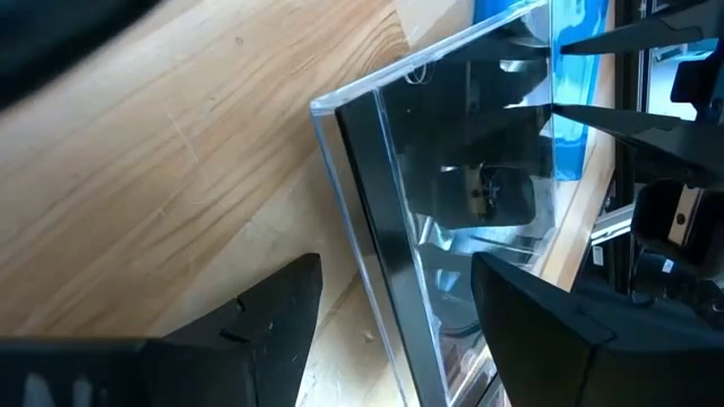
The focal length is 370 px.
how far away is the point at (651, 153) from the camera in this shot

19.0 centimetres.

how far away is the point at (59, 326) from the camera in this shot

6.1 centimetres.

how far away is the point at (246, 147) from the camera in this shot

8.3 centimetres.

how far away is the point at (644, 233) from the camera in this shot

22.0 centimetres.

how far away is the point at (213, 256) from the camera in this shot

8.0 centimetres.

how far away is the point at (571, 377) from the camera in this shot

6.2 centimetres.

